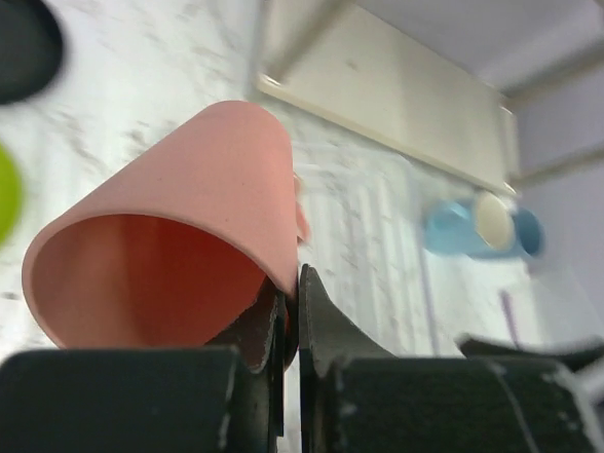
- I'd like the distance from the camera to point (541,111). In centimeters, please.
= 81.9
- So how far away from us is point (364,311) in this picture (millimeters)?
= 555
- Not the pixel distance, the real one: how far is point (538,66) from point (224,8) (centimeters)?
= 54.3
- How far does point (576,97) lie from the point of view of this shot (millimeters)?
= 764
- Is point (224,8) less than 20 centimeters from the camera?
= no
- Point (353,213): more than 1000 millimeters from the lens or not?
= no
